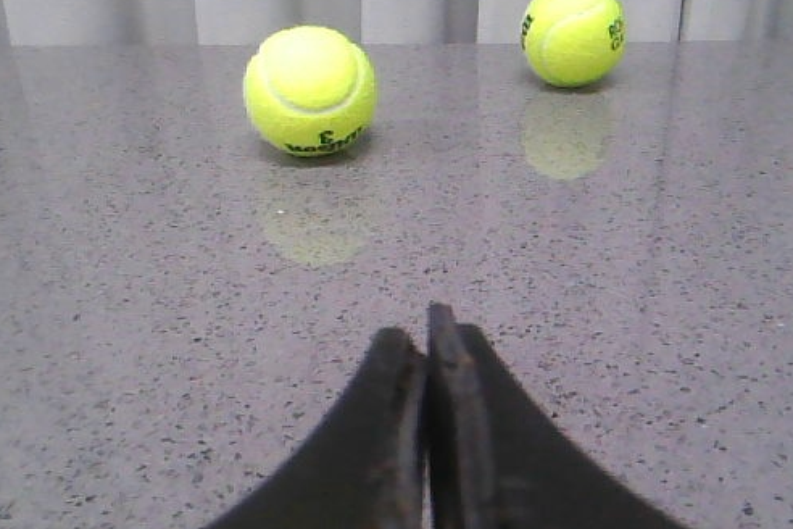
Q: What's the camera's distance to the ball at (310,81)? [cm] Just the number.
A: 38.4
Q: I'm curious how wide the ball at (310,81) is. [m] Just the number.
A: 0.066
